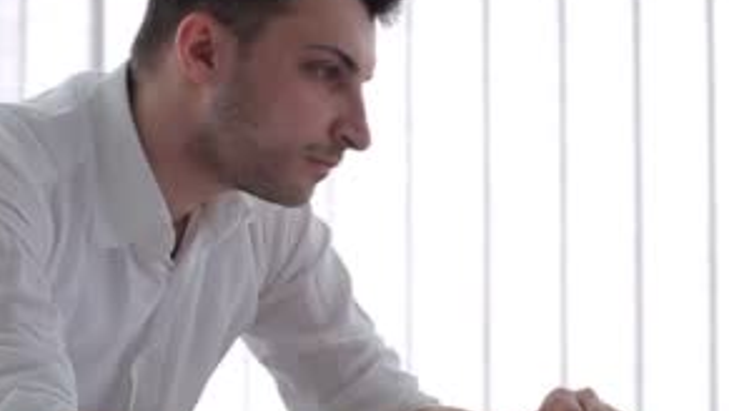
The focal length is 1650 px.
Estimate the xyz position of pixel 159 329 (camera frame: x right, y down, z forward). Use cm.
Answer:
(-22, 13, 174)

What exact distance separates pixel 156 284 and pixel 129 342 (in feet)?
0.23

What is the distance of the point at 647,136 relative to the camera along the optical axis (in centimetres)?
295

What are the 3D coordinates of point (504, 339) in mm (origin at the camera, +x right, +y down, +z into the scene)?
(242, 232, 2876)

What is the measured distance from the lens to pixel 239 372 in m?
2.74

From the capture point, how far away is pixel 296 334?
6.17 ft

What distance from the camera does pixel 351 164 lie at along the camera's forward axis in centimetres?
281

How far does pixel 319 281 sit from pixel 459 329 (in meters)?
0.98

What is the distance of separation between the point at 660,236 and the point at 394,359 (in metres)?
1.21

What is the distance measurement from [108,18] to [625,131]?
3.02ft

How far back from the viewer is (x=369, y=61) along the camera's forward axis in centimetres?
185

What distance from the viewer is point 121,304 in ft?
5.59

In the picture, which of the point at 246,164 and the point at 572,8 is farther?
the point at 572,8

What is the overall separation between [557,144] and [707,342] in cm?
44

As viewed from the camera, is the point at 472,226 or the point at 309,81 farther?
the point at 472,226

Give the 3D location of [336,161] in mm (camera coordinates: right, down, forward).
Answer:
(-31, -49, 1843)

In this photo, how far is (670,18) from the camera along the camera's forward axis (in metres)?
2.98

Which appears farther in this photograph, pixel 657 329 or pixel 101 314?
pixel 657 329

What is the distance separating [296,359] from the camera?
1.88m

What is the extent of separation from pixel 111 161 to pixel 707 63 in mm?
1572

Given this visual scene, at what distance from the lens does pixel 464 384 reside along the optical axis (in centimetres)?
285
